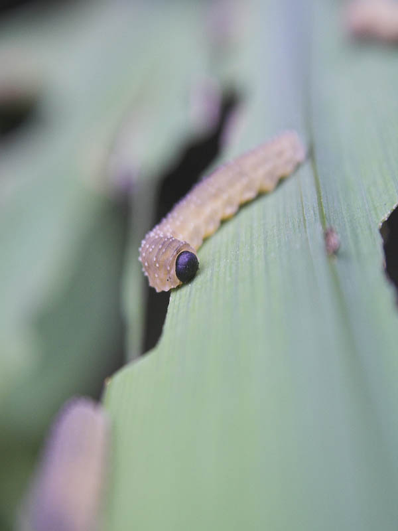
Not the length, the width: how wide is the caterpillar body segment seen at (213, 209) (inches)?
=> roughly 0.1 in
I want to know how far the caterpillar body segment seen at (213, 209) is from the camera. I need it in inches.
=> roughly 1.7 in
